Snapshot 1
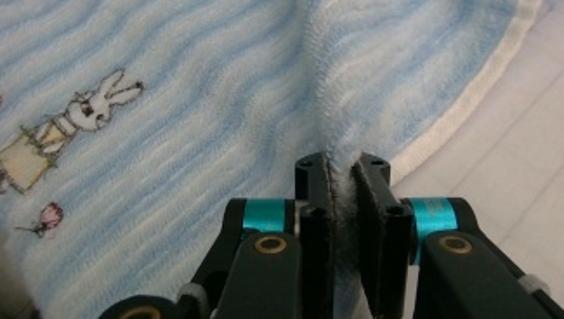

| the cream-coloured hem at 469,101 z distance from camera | 11.4 centimetres |
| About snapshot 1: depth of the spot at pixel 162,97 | 13.0 centimetres |
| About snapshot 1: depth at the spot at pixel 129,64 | 14.3 centimetres |
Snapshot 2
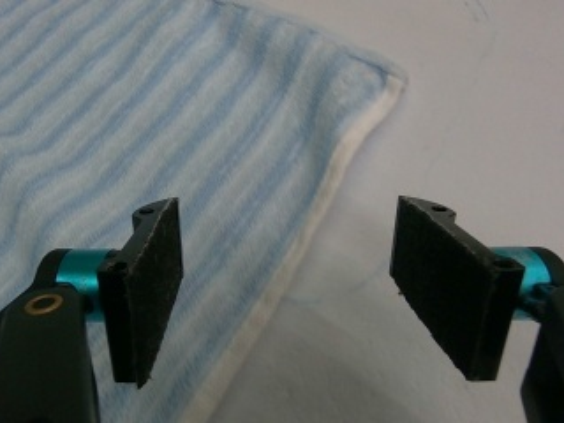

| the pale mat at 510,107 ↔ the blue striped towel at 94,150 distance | 17.1 centimetres |
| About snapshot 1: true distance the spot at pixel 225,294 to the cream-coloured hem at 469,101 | 9.7 centimetres |
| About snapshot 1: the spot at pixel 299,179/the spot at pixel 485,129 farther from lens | the spot at pixel 485,129 |
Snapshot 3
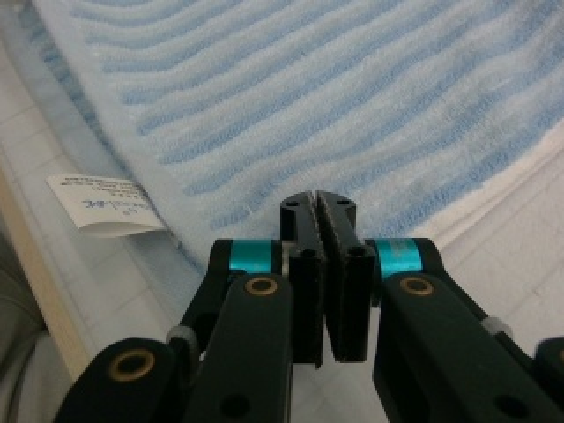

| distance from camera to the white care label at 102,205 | 13.6 centimetres |
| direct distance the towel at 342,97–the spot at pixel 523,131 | 7.2 centimetres |
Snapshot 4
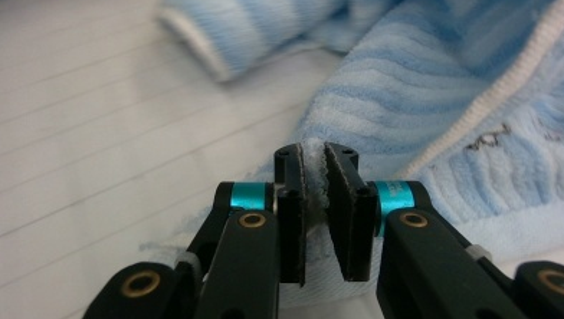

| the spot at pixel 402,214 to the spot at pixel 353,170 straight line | 2.1 centimetres |
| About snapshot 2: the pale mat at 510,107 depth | 16.0 centimetres |
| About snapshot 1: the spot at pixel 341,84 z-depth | 10.8 centimetres |
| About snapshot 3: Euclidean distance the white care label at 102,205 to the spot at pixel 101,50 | 10.5 centimetres |
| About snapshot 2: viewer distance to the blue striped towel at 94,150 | 15.5 centimetres |
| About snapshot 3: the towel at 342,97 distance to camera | 16.4 centimetres |
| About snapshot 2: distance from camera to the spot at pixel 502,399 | 11.3 centimetres |
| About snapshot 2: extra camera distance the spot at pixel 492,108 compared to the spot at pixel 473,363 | 8.9 centimetres |
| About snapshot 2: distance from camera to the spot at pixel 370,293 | 12.7 centimetres |
